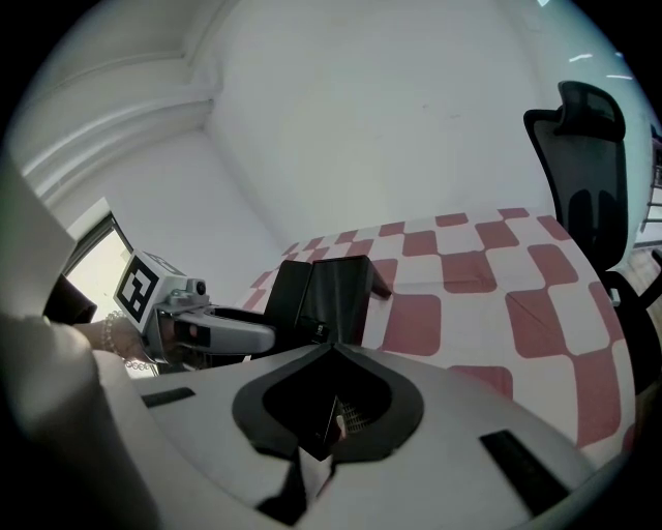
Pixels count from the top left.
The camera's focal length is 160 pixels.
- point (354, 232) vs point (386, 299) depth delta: 23.9 centimeters
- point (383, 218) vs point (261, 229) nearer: point (383, 218)
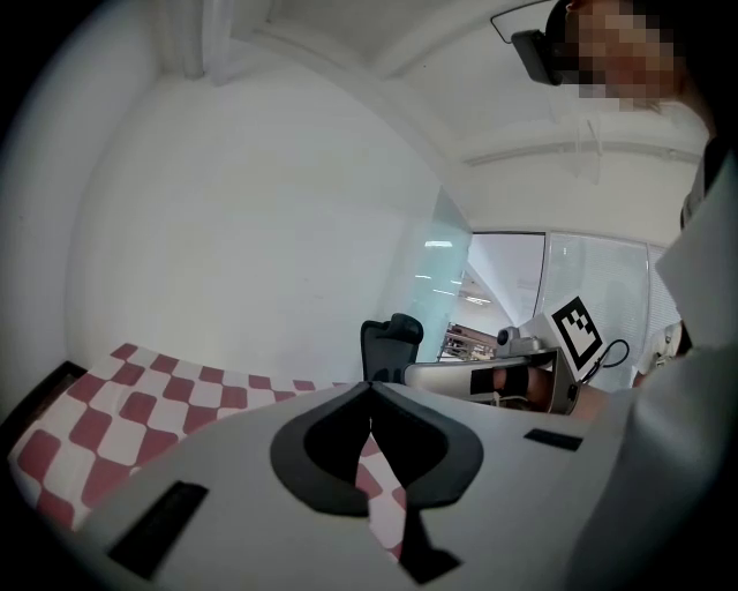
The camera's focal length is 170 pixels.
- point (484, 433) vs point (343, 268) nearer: point (484, 433)
